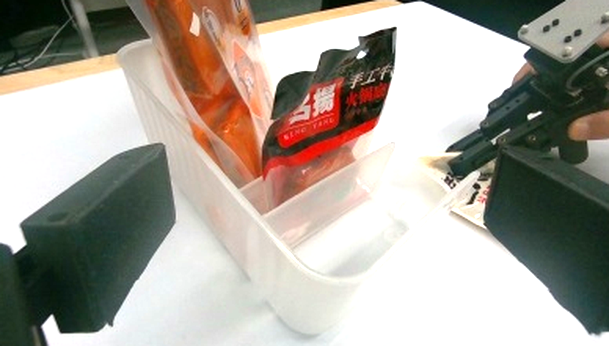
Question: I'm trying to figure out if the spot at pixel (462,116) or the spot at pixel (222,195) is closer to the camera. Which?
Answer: The spot at pixel (222,195), by the look of it.

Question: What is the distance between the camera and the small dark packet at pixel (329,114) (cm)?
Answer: Maybe 18.5 centimeters.

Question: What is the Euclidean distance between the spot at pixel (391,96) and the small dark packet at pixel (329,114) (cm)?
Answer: The distance is about 25.2 centimeters.

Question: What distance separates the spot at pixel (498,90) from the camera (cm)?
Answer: About 45.1 centimeters from the camera.

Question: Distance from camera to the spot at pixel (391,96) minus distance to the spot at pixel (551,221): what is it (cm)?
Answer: It's 34.8 centimeters deeper.

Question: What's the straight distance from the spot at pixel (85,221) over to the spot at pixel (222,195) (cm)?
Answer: About 12.1 centimeters apart.

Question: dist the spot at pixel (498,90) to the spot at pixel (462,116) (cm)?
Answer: The distance is about 10.3 centimeters.

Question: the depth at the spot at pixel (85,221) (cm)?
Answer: I'd estimate 5.6 centimeters.

